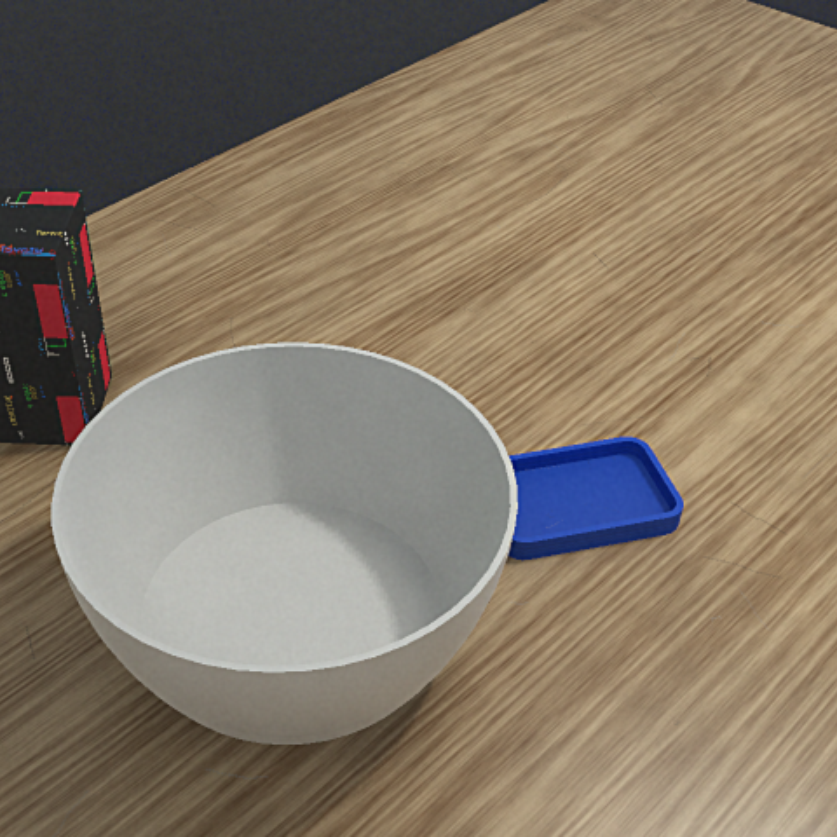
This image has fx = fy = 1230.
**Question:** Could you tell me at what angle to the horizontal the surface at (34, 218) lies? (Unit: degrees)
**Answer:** 0

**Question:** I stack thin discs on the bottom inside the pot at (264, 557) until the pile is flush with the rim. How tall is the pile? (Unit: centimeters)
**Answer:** 7

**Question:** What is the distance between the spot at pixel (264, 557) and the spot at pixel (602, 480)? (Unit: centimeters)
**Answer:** 16

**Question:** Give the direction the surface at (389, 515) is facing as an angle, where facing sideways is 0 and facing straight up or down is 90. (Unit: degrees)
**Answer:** 27

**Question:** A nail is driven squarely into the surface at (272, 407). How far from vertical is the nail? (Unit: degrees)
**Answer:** 75

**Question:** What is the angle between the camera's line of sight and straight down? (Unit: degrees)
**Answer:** 49

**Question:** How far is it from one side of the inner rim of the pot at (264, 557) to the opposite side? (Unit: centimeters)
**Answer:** 16

